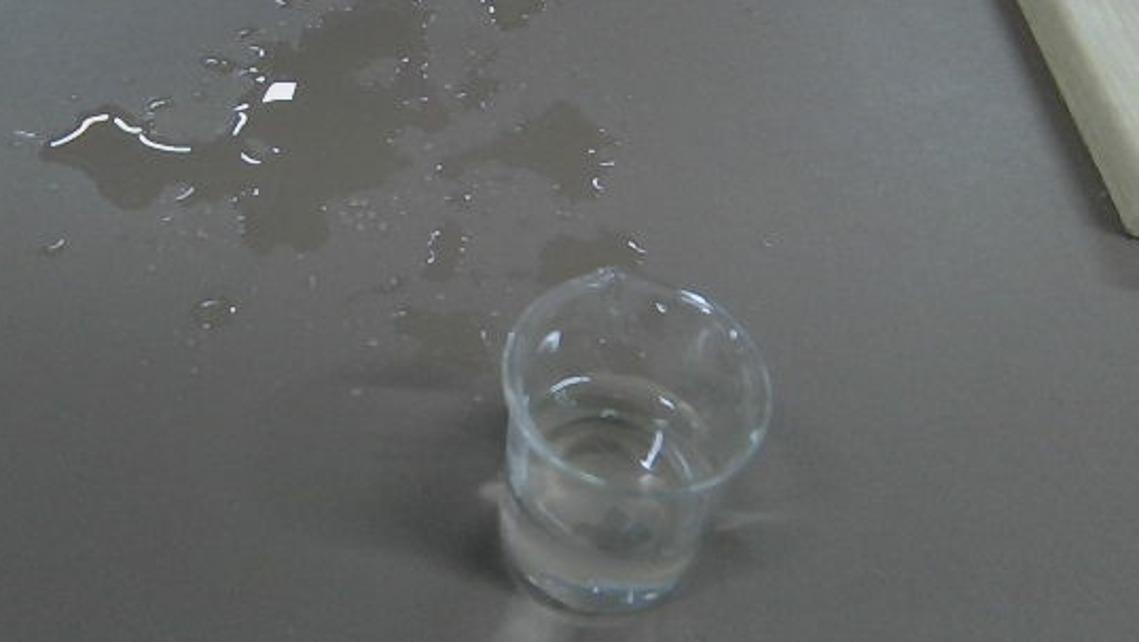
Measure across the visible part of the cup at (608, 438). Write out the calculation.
Physical size: about 4.8 cm
Edges: (502, 377), (716, 501)
Size in the image = sqrt((716 - 502)^2 + (501 - 377)^2) = 247 px
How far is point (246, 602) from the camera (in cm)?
21.6
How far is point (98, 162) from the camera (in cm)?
30.5
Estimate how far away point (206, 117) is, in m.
0.319
